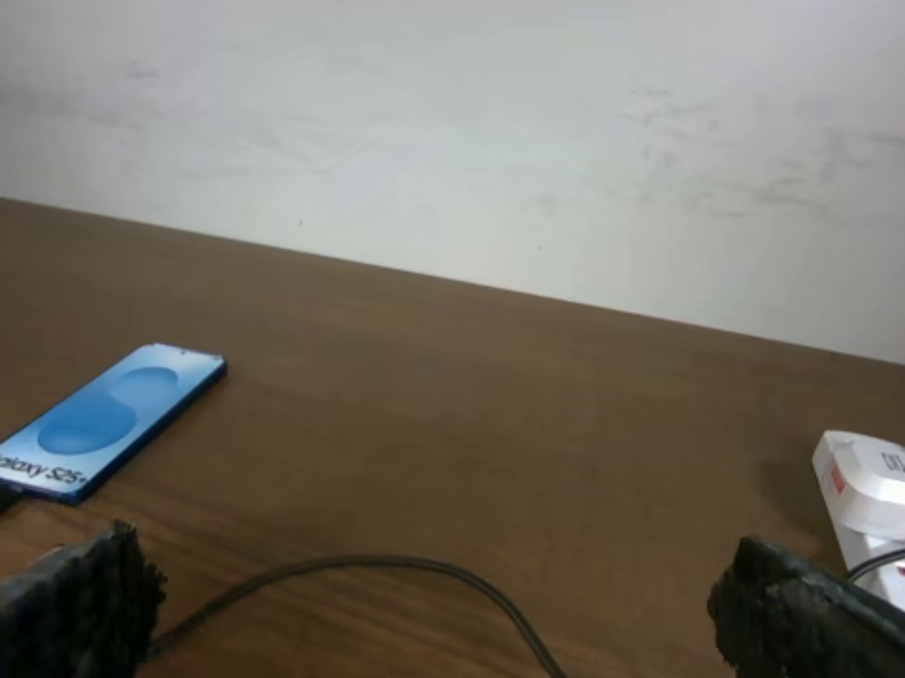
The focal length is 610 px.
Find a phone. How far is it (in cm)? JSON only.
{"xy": [63, 454], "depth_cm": 35.6}
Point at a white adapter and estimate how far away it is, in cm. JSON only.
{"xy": [902, 505], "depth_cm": 30.9}
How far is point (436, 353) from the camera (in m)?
0.514
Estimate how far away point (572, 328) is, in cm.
57.2
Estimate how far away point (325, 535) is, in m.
0.328
